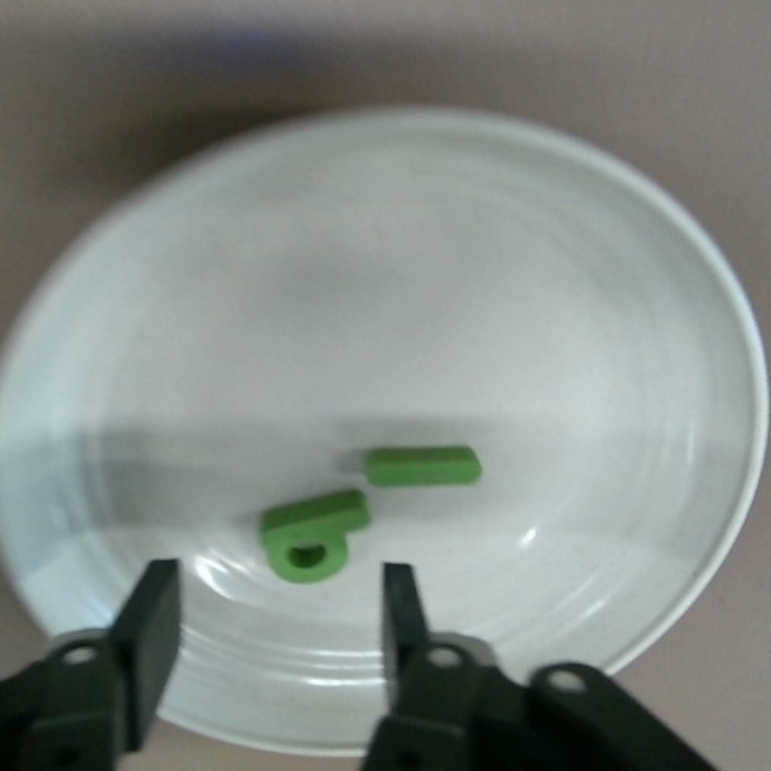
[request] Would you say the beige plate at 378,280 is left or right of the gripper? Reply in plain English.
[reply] With the gripper as reference, the beige plate at 378,280 sits to the right.
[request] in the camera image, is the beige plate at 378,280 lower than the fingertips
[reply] No.
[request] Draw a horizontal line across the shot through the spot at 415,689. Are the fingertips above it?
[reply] Yes.
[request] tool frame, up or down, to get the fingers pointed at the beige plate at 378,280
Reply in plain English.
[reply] To aim directly at the beige plate at 378,280, the end effector must shift, in its own frame, up.
